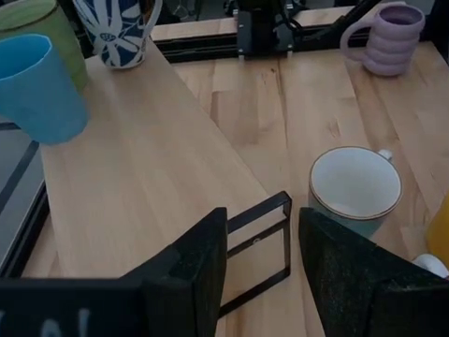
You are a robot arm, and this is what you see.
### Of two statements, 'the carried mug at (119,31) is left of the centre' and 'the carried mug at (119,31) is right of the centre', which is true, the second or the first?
the first

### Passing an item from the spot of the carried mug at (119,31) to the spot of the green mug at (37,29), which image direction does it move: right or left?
left

